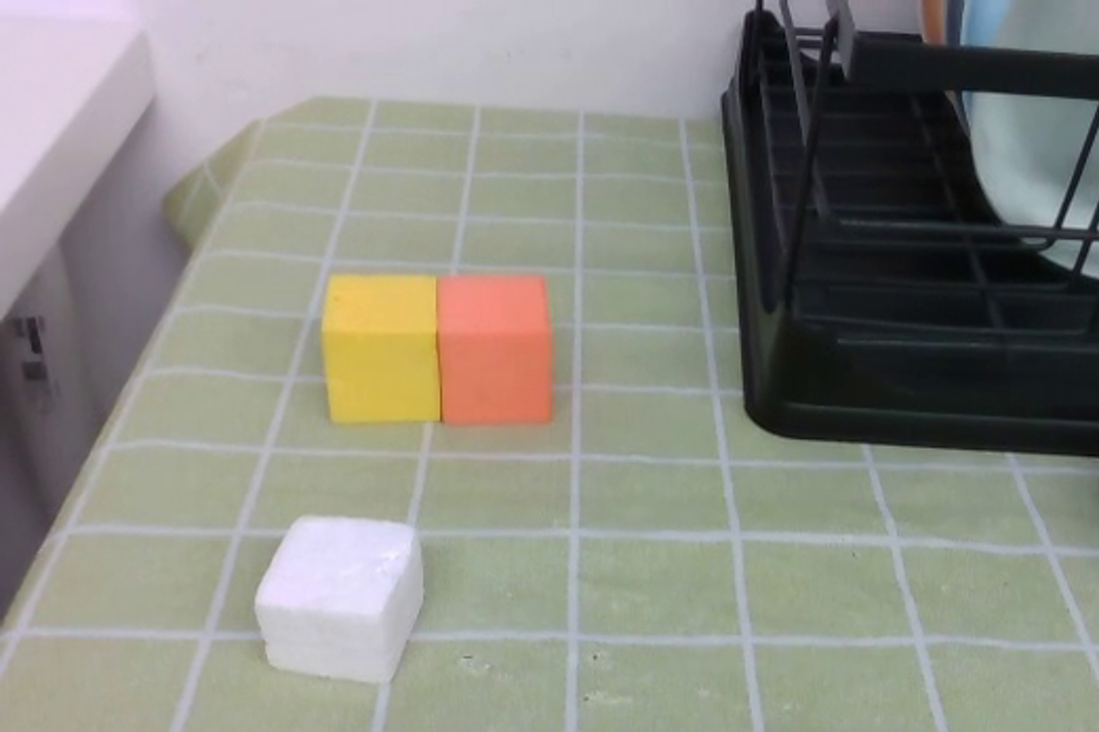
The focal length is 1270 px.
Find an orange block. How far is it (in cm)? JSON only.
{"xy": [495, 348], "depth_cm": 42.0}
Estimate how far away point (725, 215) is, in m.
0.581
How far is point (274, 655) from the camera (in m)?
0.343
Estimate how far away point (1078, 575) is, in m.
0.398
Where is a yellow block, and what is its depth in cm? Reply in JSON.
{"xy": [382, 348], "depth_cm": 41.7}
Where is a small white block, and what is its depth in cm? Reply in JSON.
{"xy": [340, 596], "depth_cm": 33.1}
